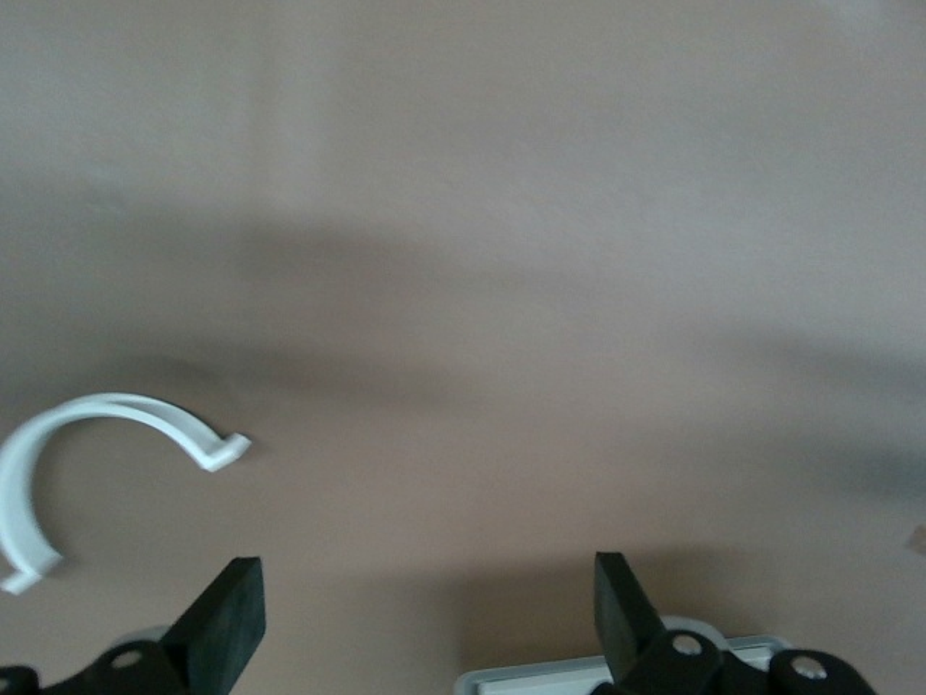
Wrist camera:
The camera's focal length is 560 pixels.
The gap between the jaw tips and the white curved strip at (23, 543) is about 39.3 centimetres.
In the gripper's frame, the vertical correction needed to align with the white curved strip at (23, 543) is 9.4 centimetres down.
